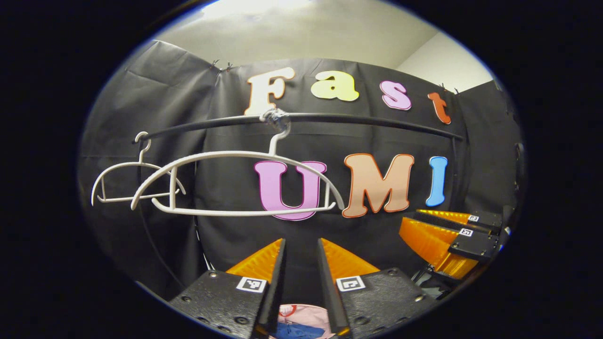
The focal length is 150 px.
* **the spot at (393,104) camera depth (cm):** 59
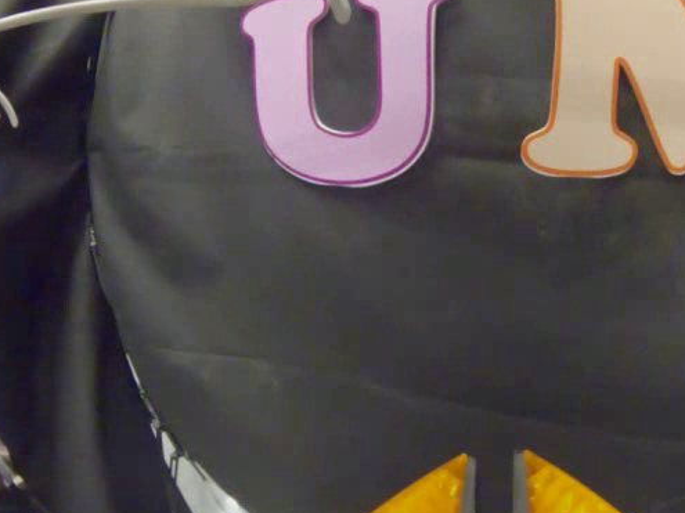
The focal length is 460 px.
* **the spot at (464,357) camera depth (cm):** 52
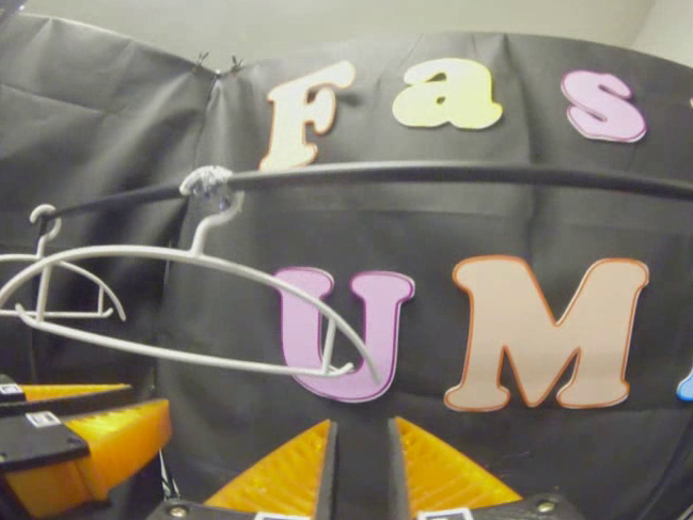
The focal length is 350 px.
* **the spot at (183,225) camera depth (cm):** 77
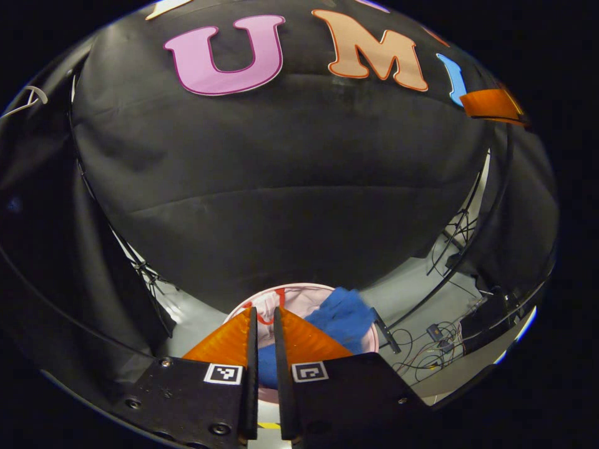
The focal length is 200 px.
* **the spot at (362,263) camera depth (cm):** 77
